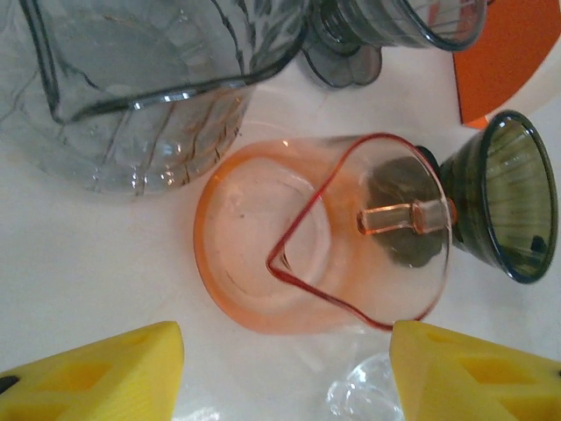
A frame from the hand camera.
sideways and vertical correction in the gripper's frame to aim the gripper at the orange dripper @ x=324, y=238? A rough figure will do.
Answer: Right: 0.03 meters, down: 0.04 meters.
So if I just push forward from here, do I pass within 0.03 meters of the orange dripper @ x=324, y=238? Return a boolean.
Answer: False
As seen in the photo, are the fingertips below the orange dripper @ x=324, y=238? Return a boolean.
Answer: True.
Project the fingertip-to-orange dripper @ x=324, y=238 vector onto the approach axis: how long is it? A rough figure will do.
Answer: About 0.12 meters.
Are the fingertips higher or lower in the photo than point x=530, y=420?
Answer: Higher.
